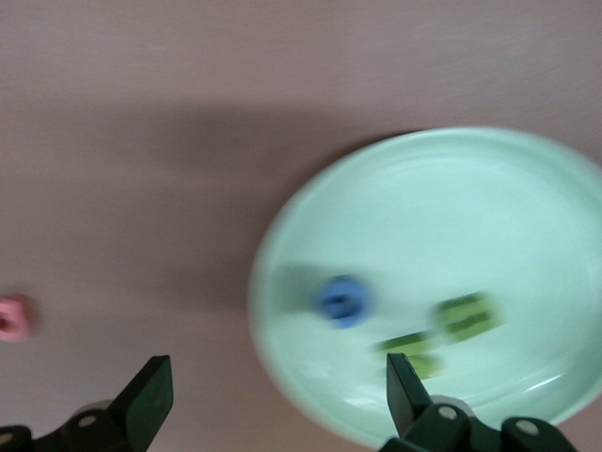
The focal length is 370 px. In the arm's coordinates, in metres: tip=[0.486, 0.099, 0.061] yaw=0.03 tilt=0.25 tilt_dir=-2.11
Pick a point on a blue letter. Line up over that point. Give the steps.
Blue letter: pixel (344, 300)
Going straight down, the gripper lands at: (296, 297)
Offset right in the image ≈ 0.028 m
Offset up in the image ≈ -0.002 m
Image right, in the arm's axes = (cos(yaw), sin(yaw)) = (cos(0.03), sin(0.03)) = (1.000, 0.030)
Image up, in the arm's axes = (-sin(yaw), cos(yaw)) = (-0.030, 1.000)
Move = offset right * image right + offset up * image up = 0.028 * (1.000, 0.030) + (-0.002) * (-0.030, 1.000) = (0.028, -0.001) m
Goal = tip + move = (0.486, 0.099) + (0.028, -0.001) = (0.514, 0.098) m
Length of the move = sqrt(0.028^2 + (-0.001)^2) = 0.028 m
Lined up before moving (within 0.02 m)? 0.028 >= 0.02, so no
